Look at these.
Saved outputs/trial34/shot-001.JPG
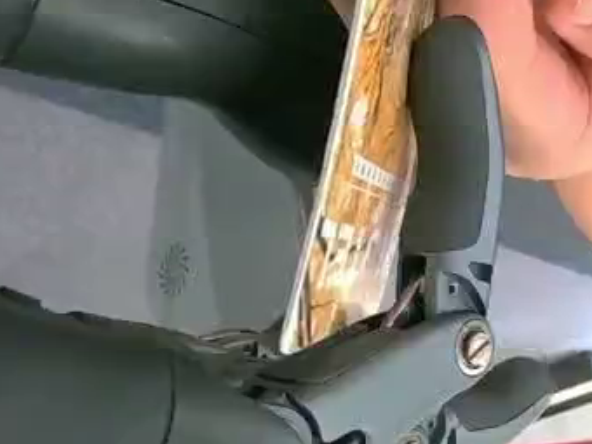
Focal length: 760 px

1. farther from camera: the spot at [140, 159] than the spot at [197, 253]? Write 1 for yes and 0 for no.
1
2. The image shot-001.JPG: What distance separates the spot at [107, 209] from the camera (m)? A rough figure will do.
approx. 2.3 metres
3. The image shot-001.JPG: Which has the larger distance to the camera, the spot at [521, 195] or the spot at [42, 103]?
the spot at [521, 195]
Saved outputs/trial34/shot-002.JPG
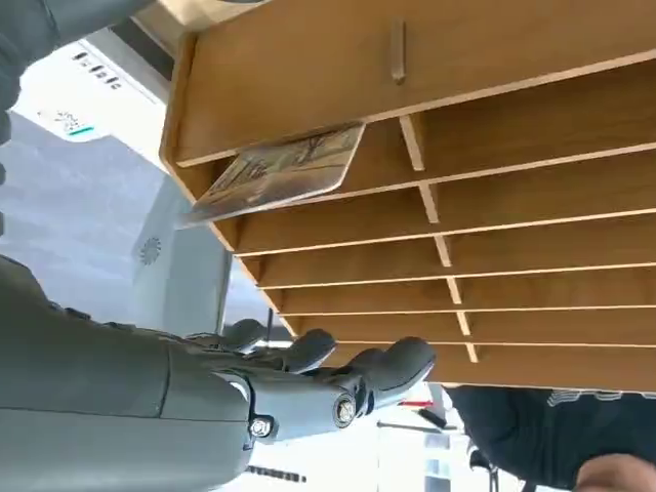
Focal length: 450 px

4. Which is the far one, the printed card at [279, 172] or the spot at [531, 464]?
the spot at [531, 464]
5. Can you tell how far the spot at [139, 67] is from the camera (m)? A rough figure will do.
approx. 0.2 metres
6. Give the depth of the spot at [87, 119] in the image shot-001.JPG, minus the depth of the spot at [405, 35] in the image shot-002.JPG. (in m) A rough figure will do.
1.7 metres
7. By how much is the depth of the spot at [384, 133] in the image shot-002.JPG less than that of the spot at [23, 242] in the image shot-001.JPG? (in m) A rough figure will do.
2.2 metres
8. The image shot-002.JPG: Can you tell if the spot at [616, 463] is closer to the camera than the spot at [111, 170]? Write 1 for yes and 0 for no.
1
